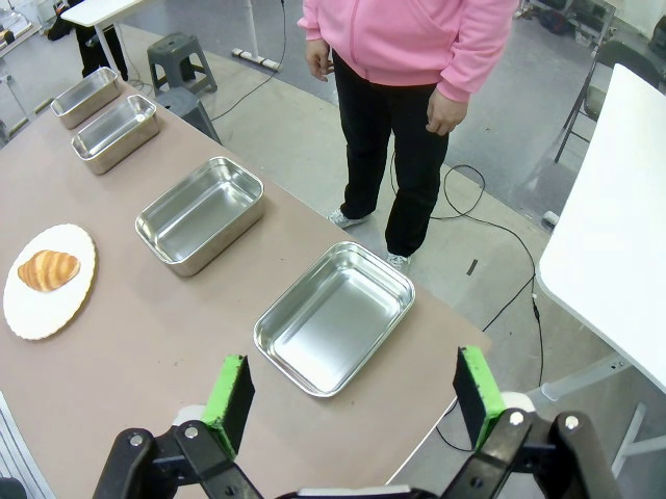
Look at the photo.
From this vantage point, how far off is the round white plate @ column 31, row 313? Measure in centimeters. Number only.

48

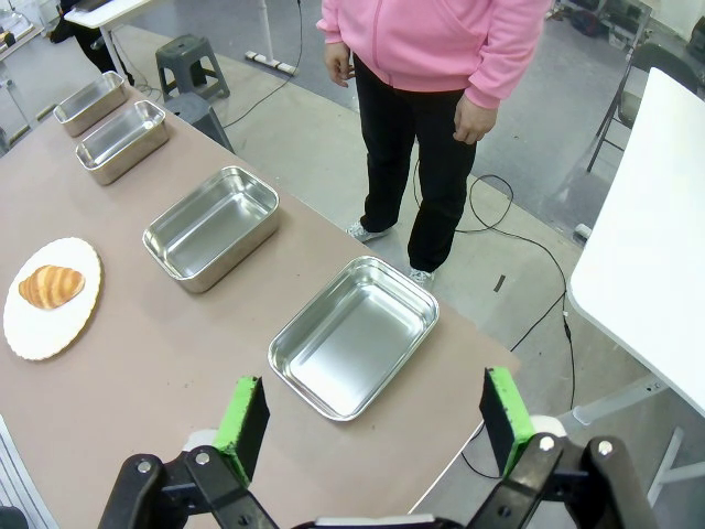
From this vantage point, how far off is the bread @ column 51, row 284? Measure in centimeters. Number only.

49

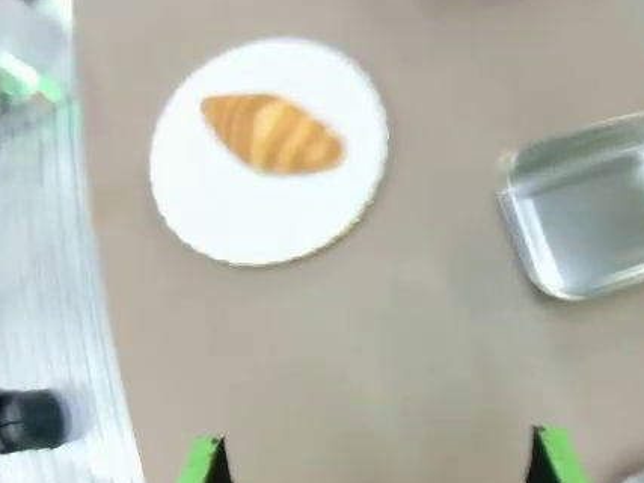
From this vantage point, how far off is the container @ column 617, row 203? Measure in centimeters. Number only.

42

